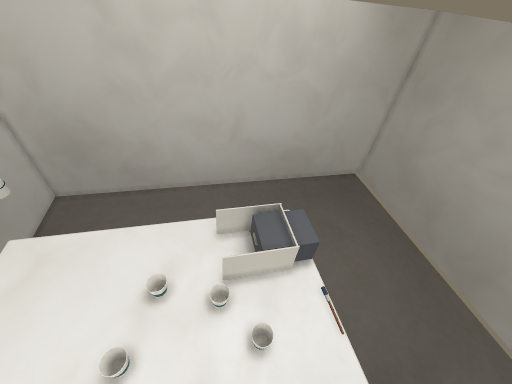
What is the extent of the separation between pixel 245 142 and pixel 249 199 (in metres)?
0.569

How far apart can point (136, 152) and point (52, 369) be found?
5.458 feet

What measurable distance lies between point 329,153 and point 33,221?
9.054ft

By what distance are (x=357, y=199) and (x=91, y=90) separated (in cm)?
255.5

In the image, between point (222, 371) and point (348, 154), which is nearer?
point (222, 371)

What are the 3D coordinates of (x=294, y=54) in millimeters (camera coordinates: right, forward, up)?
(296, 1784, 1056)

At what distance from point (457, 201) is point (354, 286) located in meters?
1.029

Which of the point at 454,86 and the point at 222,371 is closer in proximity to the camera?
the point at 222,371

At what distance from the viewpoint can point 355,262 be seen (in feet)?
6.336

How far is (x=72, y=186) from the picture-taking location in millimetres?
2126

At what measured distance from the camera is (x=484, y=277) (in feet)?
5.431

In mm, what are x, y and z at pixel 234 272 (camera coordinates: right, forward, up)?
(-85, 923, -320)

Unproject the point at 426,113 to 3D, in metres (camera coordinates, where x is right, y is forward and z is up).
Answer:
(1.443, 1.966, 0.665)

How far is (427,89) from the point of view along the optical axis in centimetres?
194.0

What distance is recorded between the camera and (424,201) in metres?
2.053

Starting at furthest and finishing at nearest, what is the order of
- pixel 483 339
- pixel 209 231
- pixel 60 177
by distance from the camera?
1. pixel 60 177
2. pixel 483 339
3. pixel 209 231

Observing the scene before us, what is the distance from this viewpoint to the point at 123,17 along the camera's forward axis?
1.422 metres

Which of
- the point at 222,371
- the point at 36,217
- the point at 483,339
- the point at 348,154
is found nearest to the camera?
the point at 222,371

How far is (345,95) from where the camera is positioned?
211.8 cm

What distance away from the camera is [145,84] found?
1696 mm

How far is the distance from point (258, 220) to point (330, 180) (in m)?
1.931

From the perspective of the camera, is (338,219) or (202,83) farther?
(338,219)

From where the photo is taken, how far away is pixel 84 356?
2.388 feet
